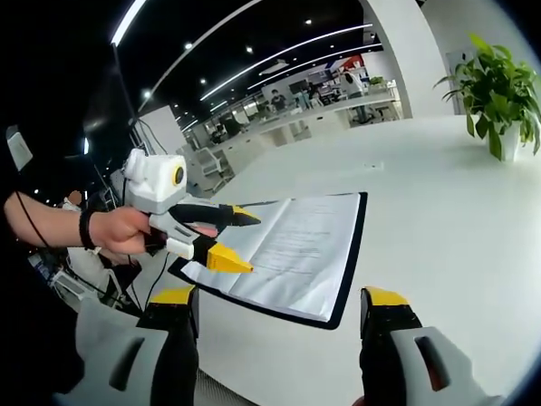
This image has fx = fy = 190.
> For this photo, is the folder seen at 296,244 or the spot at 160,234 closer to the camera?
the spot at 160,234
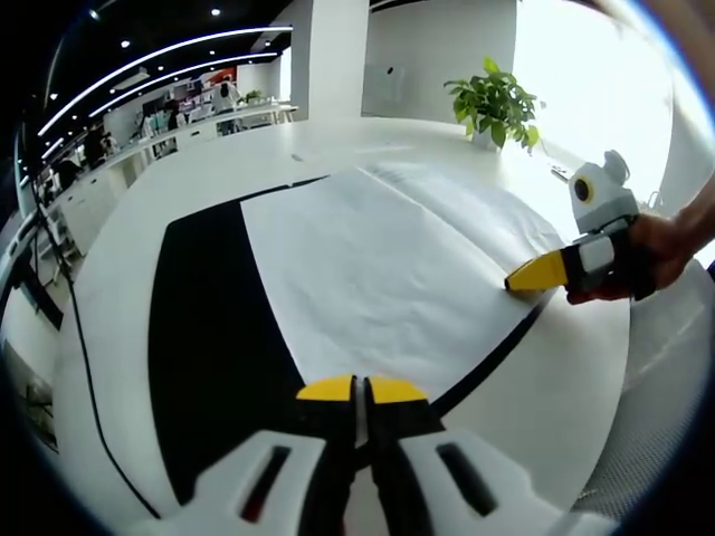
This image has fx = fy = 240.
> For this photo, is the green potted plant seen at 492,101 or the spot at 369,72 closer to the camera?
the green potted plant seen at 492,101
